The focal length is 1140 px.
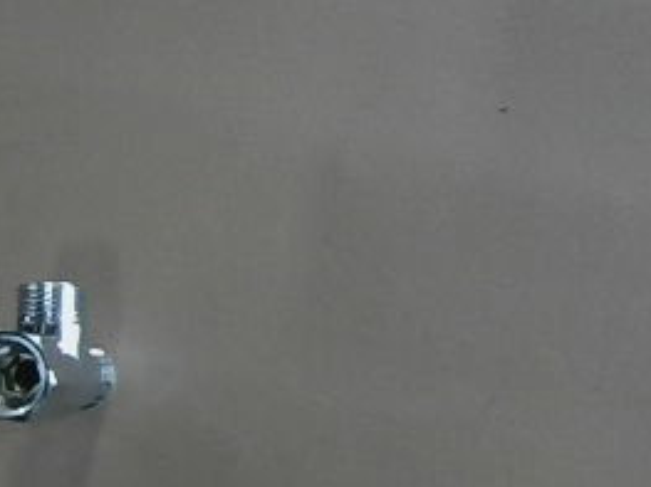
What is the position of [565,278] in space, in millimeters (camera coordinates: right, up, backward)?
(74, -11, -350)

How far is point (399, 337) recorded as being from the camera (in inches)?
14.04

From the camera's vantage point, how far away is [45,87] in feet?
1.262

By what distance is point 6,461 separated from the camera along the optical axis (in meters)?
0.372

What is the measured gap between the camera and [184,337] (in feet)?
1.206

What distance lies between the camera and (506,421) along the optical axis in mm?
348

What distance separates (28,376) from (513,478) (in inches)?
5.78

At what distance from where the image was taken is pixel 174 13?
38.1cm

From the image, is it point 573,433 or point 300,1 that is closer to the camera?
point 573,433

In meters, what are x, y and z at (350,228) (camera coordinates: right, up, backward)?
(0.008, 0.005, -0.363)

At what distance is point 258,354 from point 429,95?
0.322ft

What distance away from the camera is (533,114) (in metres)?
0.358

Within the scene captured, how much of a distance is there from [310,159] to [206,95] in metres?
0.040

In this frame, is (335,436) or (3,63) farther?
(3,63)

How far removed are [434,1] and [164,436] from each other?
0.162 metres

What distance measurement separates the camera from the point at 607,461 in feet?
1.121

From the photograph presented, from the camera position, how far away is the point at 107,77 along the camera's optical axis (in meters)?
0.382

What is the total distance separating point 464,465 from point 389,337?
46mm

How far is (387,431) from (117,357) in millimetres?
90

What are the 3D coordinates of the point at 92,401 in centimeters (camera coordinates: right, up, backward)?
(-7.2, -5.0, -36.2)
